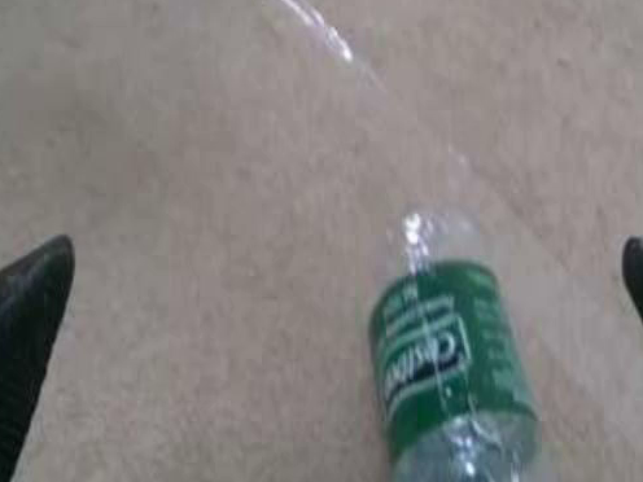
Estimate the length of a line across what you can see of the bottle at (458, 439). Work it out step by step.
True size: about 5.5 cm
Opposite edges: (391, 453), (538, 423)
Apparent size = sqrt((538 - 391)^2 + (453 - 423)^2) = 150 px
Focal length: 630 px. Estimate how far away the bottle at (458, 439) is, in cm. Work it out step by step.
Distance from the camera = focal length * true size / apparent size = 630 * 5.5 / 150 = 23.1 cm
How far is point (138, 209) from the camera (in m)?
0.33
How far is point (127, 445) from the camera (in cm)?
26.3
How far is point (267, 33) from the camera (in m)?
0.44
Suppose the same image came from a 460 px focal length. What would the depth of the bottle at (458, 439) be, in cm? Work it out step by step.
Distance from the camera = focal length * true size / apparent size = 460 * 5.5 / 150 = 16.9 cm
